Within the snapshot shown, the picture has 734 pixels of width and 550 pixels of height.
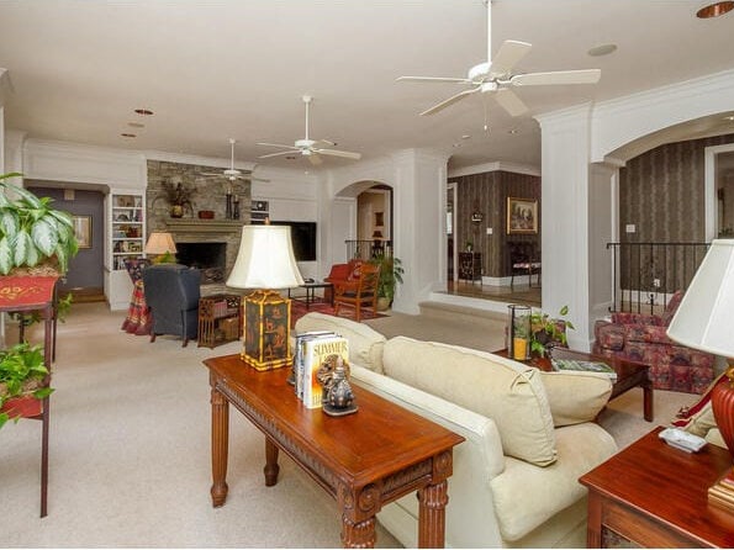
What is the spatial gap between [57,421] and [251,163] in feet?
21.3

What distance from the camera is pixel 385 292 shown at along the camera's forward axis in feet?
25.7

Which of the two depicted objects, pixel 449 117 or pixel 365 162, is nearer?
pixel 449 117

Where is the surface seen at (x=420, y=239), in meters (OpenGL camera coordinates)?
(0.95, 0.63, -7.58)

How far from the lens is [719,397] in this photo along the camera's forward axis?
1.03 metres

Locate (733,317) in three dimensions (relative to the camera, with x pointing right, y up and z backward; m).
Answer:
(0.81, -0.09, -0.93)

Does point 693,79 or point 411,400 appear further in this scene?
point 693,79

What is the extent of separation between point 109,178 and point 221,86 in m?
4.27

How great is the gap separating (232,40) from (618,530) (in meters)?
3.81

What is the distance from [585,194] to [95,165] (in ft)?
25.1

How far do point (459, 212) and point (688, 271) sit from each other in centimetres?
466

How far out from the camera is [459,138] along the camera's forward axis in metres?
6.57

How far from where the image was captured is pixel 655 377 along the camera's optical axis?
12.2 feet

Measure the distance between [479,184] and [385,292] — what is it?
3.44 m

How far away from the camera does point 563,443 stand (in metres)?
1.63

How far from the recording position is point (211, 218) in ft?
27.4

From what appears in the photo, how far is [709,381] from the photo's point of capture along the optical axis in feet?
11.5

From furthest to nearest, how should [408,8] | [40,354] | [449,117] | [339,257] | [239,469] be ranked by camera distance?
[339,257], [449,117], [408,8], [239,469], [40,354]

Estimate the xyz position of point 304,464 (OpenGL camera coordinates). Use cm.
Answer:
(-19, -57, -130)

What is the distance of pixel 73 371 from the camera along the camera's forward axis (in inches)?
166

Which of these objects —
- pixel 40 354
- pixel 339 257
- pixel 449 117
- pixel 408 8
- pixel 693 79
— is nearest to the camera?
pixel 40 354

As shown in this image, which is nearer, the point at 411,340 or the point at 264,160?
the point at 411,340

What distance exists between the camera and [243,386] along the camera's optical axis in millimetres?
1651
